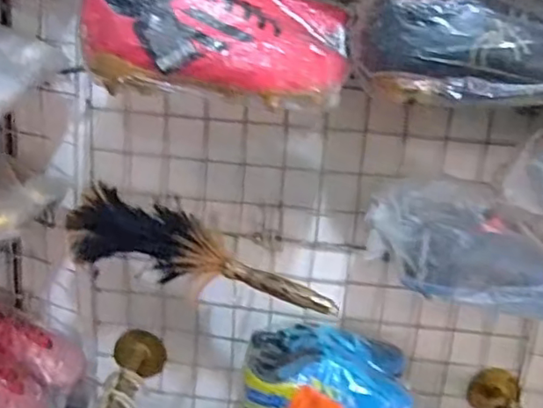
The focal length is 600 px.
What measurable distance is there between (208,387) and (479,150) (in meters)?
0.502

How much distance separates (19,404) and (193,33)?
1.617 ft

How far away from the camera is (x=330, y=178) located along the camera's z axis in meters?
0.752

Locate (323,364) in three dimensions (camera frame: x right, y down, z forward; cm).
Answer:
(6.1, 18.7, 70.4)

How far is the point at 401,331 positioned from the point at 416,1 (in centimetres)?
46.1

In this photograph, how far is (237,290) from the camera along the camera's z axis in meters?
0.822

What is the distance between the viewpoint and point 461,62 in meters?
0.538

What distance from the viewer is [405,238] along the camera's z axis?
0.615 meters

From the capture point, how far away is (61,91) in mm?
740

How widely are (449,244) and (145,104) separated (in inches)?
15.51

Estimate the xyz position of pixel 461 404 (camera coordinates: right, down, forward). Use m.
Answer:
(0.265, 0.278, 0.842)

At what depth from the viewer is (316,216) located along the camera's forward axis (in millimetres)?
774

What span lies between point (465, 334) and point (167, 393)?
42.8 centimetres

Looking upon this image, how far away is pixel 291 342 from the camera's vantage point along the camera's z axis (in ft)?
2.544

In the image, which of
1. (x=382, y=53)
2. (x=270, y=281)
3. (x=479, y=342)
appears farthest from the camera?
(x=479, y=342)

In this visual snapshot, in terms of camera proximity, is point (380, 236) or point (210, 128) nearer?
point (380, 236)

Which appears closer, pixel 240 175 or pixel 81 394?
pixel 240 175

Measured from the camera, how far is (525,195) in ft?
1.960

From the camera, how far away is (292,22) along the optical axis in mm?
586

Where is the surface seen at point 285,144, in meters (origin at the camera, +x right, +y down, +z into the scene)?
(0.018, -0.074, 0.740)

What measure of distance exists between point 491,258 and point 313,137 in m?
0.255

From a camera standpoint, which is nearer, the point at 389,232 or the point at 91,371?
the point at 389,232

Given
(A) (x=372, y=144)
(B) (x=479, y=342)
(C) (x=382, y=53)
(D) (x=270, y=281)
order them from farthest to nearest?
1. (B) (x=479, y=342)
2. (A) (x=372, y=144)
3. (D) (x=270, y=281)
4. (C) (x=382, y=53)
